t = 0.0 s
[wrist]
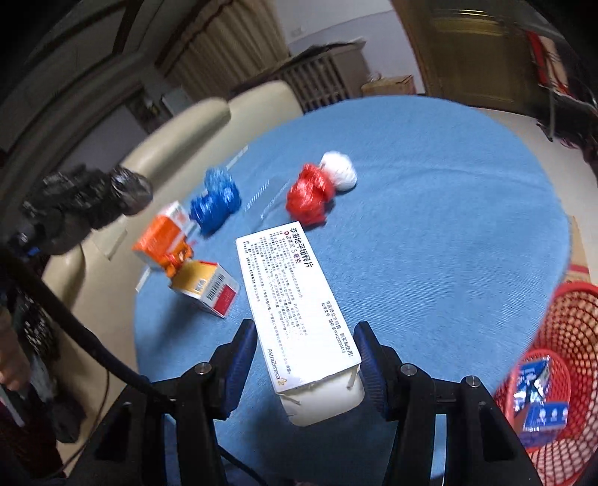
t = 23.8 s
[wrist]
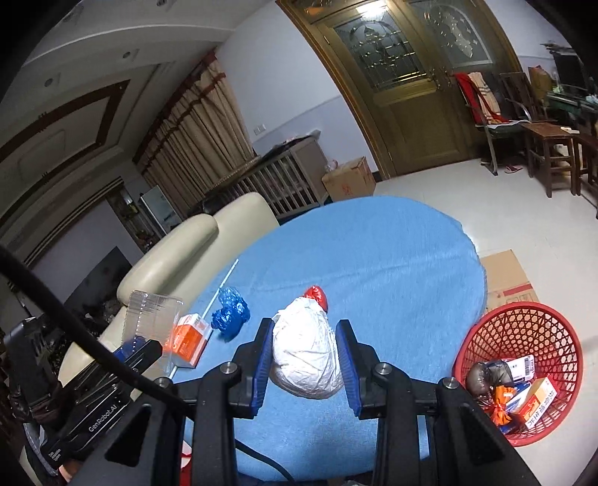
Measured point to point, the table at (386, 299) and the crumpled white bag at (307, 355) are 31 cm apart.
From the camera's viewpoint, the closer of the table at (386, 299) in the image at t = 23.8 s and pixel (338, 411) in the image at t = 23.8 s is pixel (338, 411) in the image at t = 23.8 s.
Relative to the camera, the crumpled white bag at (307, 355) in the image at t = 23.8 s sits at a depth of 11 cm.
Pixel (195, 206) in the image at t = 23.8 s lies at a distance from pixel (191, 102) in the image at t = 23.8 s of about 183 cm.
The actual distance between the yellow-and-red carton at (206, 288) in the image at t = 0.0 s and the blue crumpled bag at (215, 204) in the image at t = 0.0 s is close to 20 cm.
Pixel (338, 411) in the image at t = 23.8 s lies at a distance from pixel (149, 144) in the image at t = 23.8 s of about 484 cm.
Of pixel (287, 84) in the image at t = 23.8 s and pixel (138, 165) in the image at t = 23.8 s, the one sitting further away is pixel (138, 165) in the image at t = 23.8 s.
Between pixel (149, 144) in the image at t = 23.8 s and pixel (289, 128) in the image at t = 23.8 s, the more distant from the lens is pixel (149, 144) in the image at t = 23.8 s.
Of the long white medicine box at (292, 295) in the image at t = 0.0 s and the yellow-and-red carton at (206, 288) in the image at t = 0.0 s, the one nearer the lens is the long white medicine box.
